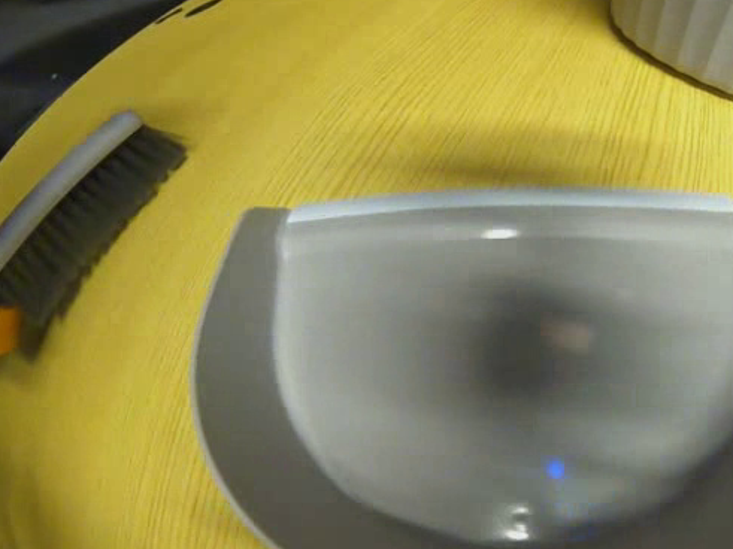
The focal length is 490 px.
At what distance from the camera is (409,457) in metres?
0.145

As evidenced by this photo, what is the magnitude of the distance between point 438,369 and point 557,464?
2.12 inches

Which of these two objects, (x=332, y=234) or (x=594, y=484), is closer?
(x=594, y=484)

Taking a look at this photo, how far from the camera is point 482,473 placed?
13.5 centimetres

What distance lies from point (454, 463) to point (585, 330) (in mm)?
67

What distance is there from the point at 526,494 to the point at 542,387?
0.041 meters

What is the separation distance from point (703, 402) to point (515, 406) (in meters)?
0.065

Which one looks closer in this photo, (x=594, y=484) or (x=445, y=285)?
(x=594, y=484)

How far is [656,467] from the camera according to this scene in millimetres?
117

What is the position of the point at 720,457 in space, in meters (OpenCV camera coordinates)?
(0.109, 0.062, 0.108)

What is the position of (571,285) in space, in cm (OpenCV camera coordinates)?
(7.0, 0.3, 15.5)

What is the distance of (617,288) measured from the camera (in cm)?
14.9

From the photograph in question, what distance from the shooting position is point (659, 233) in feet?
0.499

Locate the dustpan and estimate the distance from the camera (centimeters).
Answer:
(517, 372), 14.8 centimeters

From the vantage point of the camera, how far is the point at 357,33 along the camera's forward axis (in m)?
0.305

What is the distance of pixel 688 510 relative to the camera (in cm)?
10.0

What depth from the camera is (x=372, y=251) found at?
18.4 centimetres
